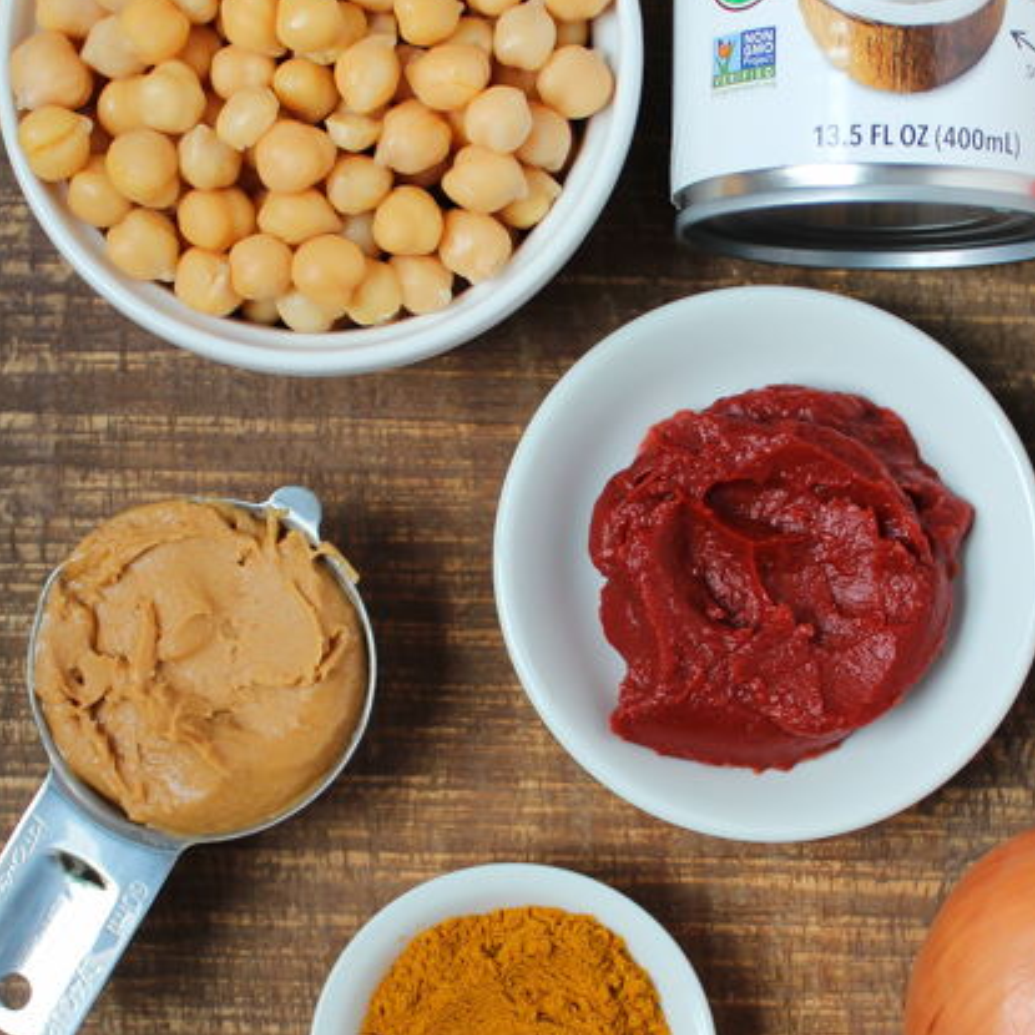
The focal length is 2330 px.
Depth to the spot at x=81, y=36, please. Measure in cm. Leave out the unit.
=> 42.3
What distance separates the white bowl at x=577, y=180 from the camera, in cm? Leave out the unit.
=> 42.6
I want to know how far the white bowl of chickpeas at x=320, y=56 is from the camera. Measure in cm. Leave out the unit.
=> 41.7
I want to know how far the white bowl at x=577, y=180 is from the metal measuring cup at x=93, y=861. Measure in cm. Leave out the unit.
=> 15.7
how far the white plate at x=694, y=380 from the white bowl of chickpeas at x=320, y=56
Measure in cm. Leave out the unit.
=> 9.3
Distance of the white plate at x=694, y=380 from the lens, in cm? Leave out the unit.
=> 45.3
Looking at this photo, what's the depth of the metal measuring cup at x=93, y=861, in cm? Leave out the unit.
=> 44.1
